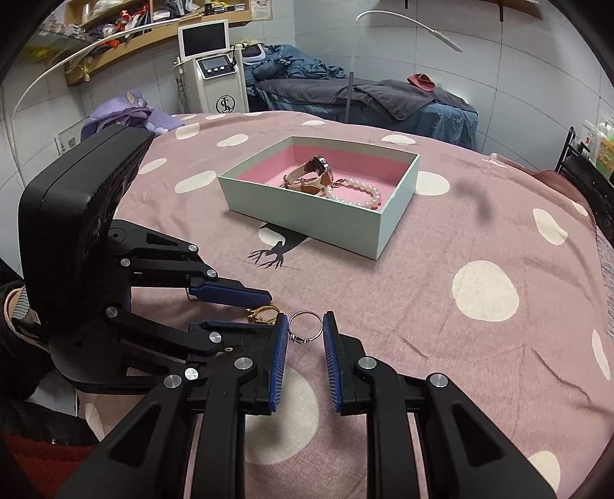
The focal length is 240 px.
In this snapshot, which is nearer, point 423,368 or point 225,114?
point 423,368

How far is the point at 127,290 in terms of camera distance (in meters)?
0.104

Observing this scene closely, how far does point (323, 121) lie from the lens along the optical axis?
1.718ft

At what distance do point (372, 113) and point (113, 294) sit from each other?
3.192ft

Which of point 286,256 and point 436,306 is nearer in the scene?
point 436,306

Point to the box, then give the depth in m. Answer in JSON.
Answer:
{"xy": [307, 218], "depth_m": 0.216}

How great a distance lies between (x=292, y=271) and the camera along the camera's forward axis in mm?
202

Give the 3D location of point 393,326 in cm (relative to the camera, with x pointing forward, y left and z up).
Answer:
(15.1, -6.1, -4.7)

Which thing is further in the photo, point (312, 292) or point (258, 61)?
point (258, 61)

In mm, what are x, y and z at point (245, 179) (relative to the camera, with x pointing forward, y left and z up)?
(295, 81, 106)

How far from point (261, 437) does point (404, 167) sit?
0.308 meters

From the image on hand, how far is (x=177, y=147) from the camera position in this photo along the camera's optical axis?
47.7 centimetres

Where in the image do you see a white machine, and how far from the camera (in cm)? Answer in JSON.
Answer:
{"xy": [214, 76], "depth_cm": 105.2}

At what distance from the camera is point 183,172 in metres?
0.369

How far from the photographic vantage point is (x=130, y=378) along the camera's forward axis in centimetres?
7.6

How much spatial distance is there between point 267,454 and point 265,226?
0.218 metres

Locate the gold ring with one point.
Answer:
[260,313]

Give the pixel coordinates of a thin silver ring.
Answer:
(299,339)

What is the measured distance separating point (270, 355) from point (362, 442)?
7.6cm

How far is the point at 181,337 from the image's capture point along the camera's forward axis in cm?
10.7

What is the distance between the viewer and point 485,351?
0.394 feet
